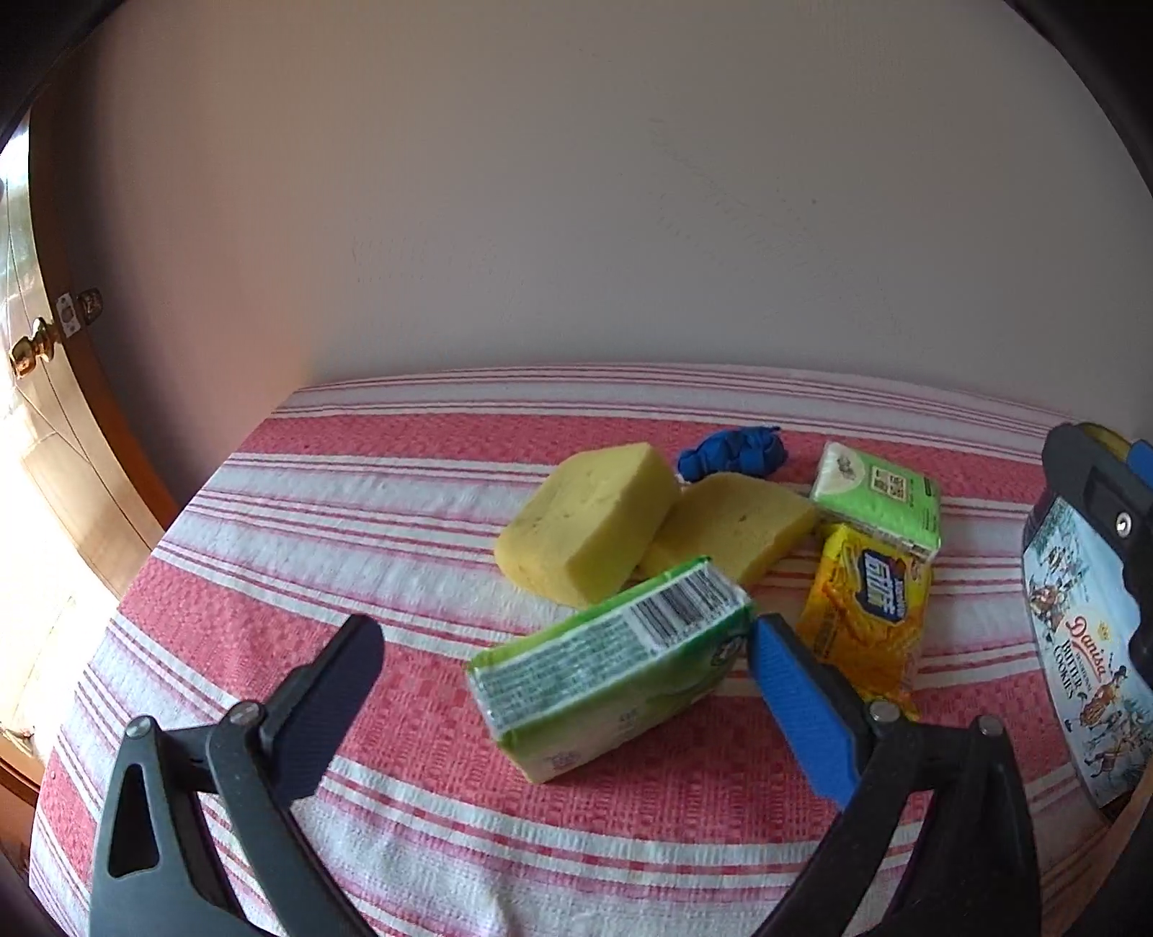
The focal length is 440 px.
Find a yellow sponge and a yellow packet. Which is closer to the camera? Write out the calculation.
Yellow sponge: at (578, 538), depth ≈ 13.9 cm
Yellow packet: at (862, 619), depth ≈ 11.7 cm
Compare the depths: 11.7 < 13.9
Closer to the camera: yellow packet
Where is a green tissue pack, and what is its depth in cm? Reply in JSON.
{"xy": [578, 687], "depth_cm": 8.9}
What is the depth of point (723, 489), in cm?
17.0
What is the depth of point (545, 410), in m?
0.276
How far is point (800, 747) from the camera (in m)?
0.072
